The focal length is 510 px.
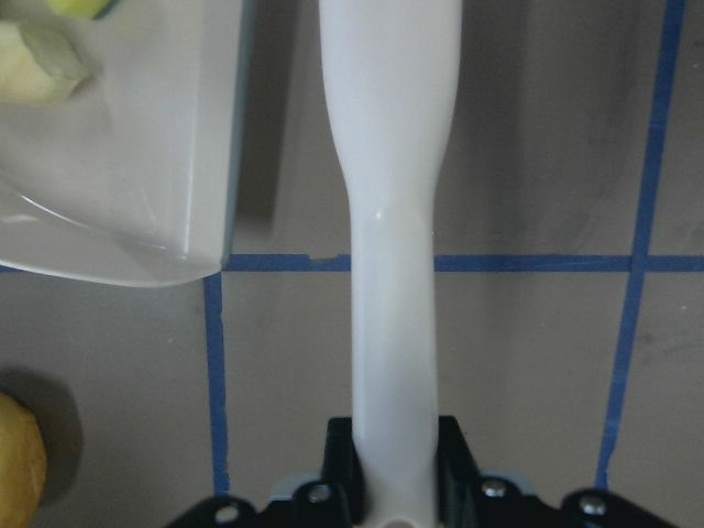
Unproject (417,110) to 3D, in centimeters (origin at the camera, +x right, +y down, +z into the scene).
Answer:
(1.5, -4.0, 13.4)

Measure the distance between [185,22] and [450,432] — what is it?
228 millimetres

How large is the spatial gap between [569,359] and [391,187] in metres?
0.226

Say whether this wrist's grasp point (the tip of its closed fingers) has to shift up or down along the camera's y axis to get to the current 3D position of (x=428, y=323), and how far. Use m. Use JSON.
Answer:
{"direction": "up", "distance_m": 0.043}

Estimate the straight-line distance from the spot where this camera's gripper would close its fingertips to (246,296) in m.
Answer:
0.158

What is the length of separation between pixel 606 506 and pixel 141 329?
0.856ft

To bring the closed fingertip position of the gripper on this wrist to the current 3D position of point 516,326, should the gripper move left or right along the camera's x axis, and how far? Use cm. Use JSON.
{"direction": "right", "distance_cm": 8.3}

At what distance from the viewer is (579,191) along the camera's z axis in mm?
285

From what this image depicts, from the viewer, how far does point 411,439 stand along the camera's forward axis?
131 mm

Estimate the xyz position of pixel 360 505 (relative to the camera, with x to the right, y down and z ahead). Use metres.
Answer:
(0.000, 0.063, 0.130)

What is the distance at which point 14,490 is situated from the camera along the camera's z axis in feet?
0.891

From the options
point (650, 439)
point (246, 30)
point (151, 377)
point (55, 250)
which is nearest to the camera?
point (246, 30)

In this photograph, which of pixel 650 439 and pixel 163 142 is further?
pixel 650 439

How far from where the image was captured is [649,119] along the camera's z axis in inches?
10.87

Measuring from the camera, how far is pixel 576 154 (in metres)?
0.279

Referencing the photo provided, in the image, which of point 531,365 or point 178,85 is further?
point 531,365

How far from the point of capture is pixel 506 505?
0.108 metres

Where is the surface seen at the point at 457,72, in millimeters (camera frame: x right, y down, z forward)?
(27, -52, 140)

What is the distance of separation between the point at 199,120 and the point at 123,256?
8.7 centimetres

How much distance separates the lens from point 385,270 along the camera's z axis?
0.134 metres

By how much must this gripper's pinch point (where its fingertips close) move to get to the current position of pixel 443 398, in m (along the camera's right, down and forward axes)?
(0.042, 0.025, 0.153)

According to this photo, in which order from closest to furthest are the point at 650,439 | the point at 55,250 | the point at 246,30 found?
the point at 246,30 → the point at 55,250 → the point at 650,439

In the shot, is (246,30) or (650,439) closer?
(246,30)

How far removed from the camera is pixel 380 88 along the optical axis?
5.24 inches

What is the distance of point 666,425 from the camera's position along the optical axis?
323 mm

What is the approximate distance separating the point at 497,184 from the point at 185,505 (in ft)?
0.910

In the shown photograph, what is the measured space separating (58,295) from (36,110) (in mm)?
101
